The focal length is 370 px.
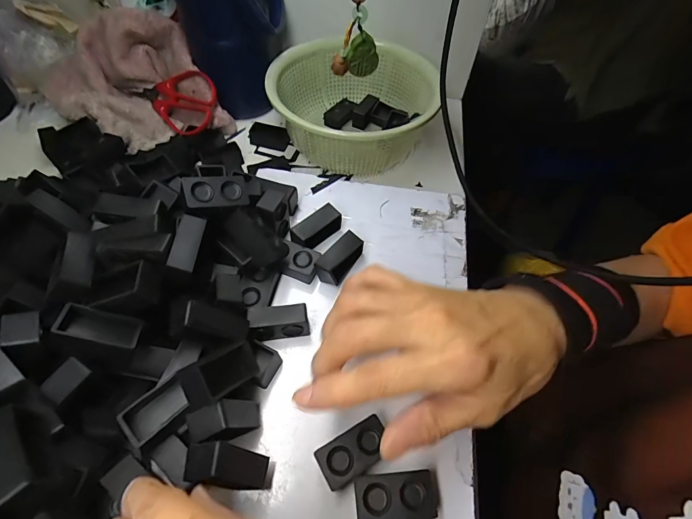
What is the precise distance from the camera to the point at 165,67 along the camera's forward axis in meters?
0.426

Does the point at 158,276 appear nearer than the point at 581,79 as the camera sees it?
Yes

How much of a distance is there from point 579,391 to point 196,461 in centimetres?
28.4

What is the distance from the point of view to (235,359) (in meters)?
0.216

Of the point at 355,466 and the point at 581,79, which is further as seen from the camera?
the point at 581,79

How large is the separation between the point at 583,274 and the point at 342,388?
0.627 feet

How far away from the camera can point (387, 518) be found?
196mm

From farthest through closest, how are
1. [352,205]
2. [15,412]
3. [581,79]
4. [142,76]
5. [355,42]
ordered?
[581,79] → [142,76] → [352,205] → [355,42] → [15,412]

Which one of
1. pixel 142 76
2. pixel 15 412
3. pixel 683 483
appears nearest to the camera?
pixel 15 412

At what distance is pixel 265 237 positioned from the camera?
10.62 inches

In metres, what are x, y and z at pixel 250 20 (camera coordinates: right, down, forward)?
(-0.093, -0.233, 0.362)

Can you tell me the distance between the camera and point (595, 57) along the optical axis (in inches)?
29.75

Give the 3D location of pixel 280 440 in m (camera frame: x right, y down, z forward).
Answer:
(-0.040, 0.113, 0.231)

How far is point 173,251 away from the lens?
0.754ft

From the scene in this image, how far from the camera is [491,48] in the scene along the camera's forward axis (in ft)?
1.961

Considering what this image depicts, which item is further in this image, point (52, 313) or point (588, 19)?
point (588, 19)

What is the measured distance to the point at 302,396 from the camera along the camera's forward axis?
185 mm

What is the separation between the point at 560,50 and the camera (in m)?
0.708

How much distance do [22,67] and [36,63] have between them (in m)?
0.029

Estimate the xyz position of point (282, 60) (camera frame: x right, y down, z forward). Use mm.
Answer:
(-66, -208, 388)

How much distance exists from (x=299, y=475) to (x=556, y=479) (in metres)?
0.207

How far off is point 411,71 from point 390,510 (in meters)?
0.418

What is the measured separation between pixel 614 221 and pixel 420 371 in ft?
6.505
